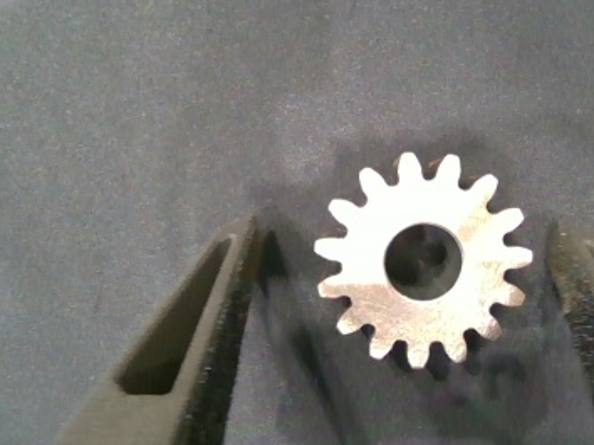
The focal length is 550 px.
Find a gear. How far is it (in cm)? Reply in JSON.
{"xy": [423, 257], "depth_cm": 12.5}
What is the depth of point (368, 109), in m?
0.124
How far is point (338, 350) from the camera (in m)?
0.129
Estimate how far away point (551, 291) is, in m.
0.128
